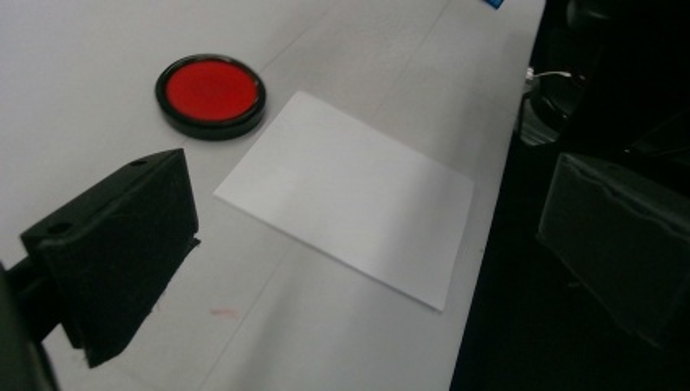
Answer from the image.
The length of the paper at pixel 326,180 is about 14.7 centimetres.
